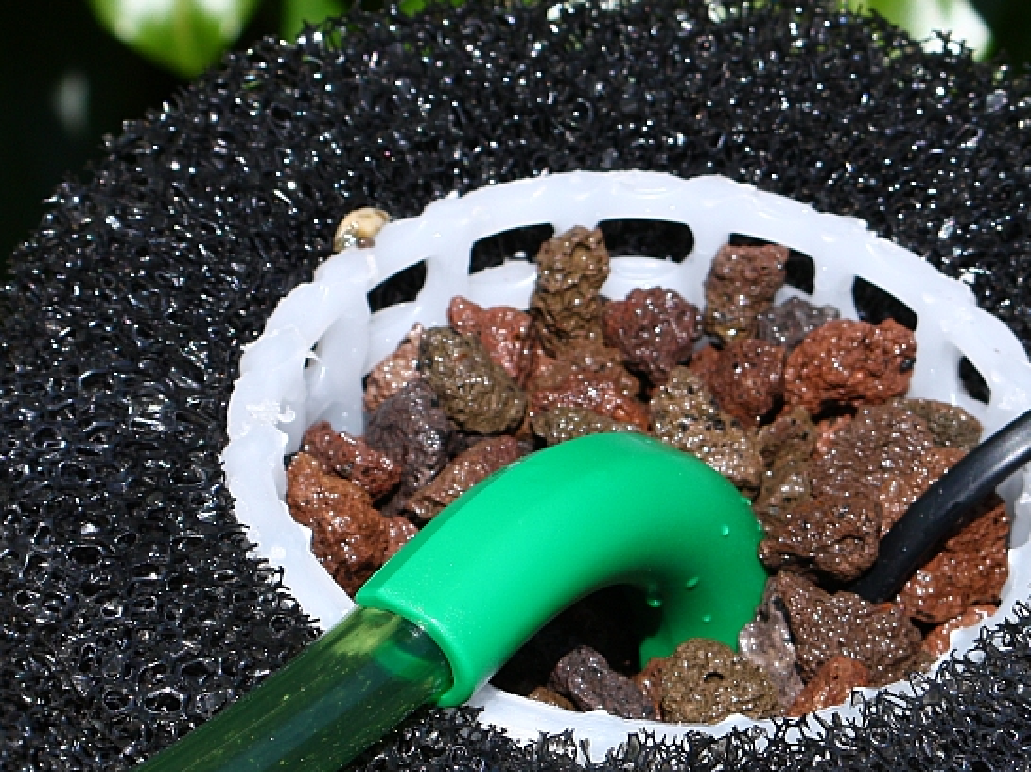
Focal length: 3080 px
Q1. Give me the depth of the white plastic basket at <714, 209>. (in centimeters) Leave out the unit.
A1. 38

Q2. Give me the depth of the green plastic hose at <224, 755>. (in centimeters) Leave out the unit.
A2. 32

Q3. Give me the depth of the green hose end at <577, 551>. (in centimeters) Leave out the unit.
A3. 34

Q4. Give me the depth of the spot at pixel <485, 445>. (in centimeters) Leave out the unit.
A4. 38

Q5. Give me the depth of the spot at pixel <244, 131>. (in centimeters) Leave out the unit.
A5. 38

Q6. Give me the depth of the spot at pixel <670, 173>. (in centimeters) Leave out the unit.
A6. 39

